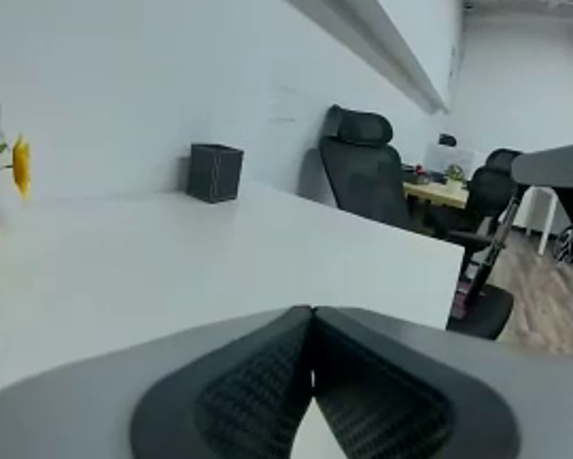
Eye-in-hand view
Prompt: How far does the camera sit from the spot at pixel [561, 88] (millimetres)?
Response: The camera is 3282 millimetres from the spot at pixel [561, 88].

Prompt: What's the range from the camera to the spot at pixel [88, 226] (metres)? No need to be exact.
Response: 0.46 metres from the camera.

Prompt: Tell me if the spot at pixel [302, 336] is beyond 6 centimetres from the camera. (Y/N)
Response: Y.

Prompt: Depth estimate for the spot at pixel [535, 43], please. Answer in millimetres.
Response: Roughly 3282 millimetres from the viewpoint.

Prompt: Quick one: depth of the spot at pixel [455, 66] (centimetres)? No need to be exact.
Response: 360 centimetres, roughly.

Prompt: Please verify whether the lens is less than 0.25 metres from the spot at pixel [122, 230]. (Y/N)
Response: N.

